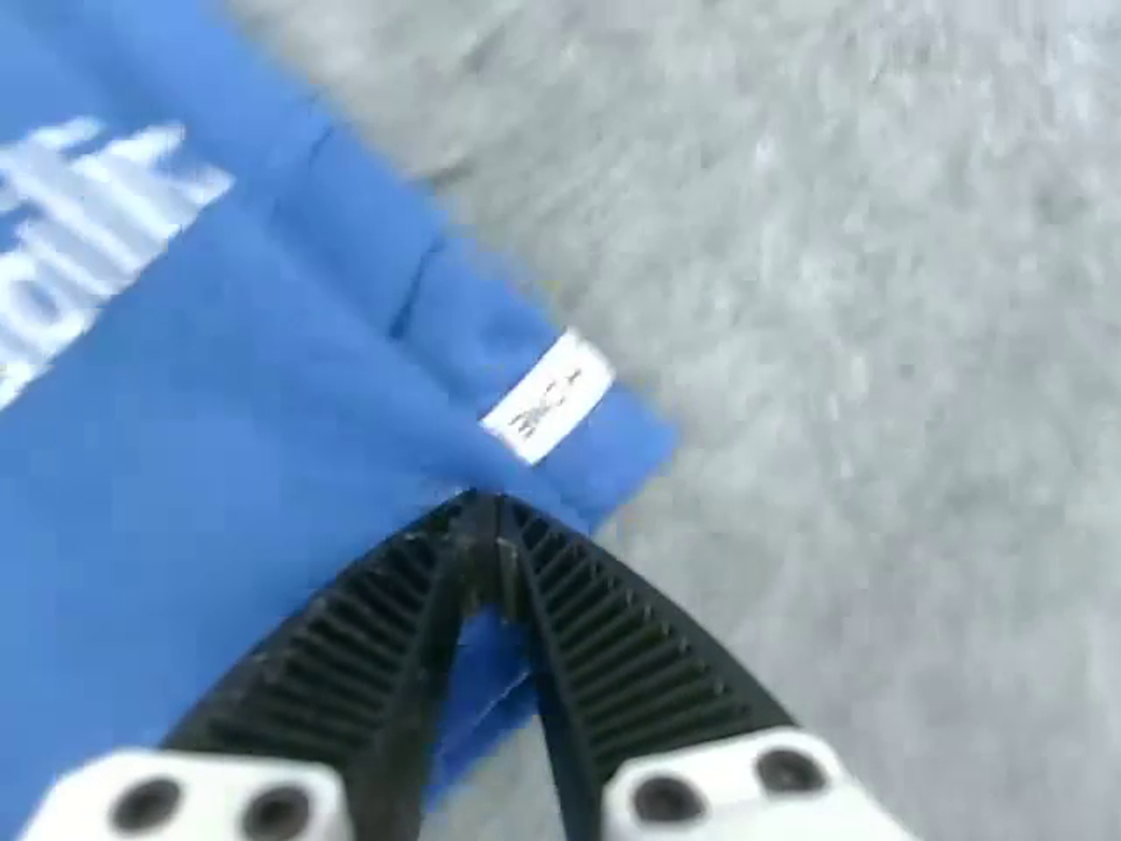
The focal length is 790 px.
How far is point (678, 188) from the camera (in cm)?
12.0
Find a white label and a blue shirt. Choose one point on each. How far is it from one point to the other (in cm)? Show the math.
White label: pixel (547, 398), depth ≈ 12.3 cm
Blue shirt: pixel (211, 438), depth ≈ 12.0 cm
Gap across the image ≈ 5.1 cm
Depth gap = 12.3 - 12.0 = 0.3 cm
Total distance = √(gap across the image² + depth gap²) = √(5.1² + 0.3²) = 5.1 cm
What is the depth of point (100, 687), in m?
0.13
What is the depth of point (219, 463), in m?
0.12
